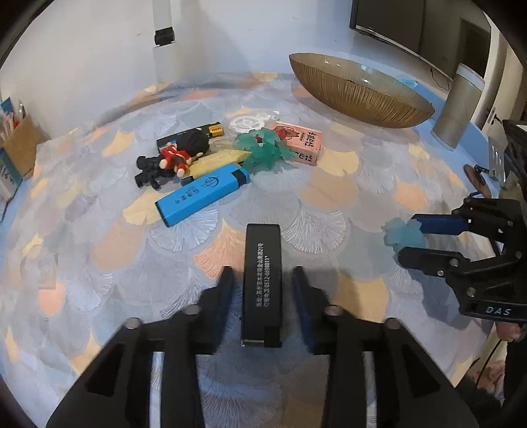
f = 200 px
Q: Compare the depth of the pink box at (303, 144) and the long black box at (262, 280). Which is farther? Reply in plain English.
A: Looking at the pink box at (303, 144) and the long black box at (262, 280), the one further back is the pink box.
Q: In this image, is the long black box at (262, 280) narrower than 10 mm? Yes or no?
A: No
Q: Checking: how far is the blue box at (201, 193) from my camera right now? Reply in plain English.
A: From the lens, the blue box at (201, 193) is about 153 mm away.
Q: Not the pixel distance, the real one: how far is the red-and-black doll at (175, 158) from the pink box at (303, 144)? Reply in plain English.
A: The Euclidean distance from the red-and-black doll to the pink box at (303, 144) measures 119 mm.
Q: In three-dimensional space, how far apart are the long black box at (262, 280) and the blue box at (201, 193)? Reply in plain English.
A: The real-world distance between the long black box at (262, 280) and the blue box at (201, 193) is approximately 82 mm.
